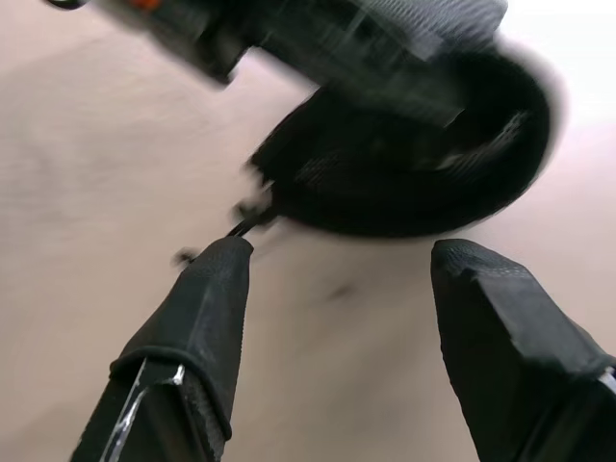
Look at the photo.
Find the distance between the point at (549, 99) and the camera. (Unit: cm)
11.7
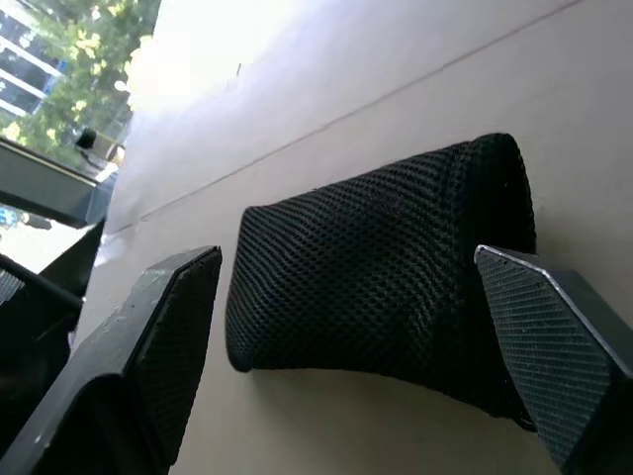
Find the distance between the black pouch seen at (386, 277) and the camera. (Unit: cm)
13.7
